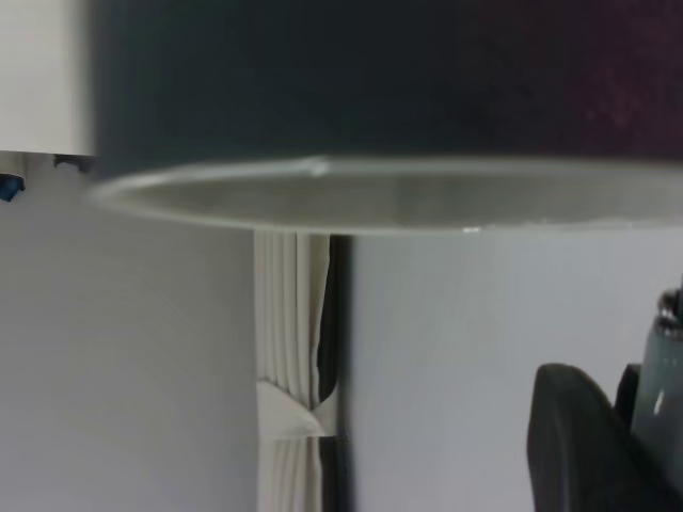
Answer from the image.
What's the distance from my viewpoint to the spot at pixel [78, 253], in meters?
1.354 meters
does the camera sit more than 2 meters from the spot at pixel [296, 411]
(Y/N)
N
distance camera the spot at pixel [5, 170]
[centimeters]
123.6 centimeters
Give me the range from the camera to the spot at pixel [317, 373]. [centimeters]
116.8 centimeters
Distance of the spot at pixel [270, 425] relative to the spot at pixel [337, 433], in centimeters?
12.4 centimeters
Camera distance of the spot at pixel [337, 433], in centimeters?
119.8 centimeters
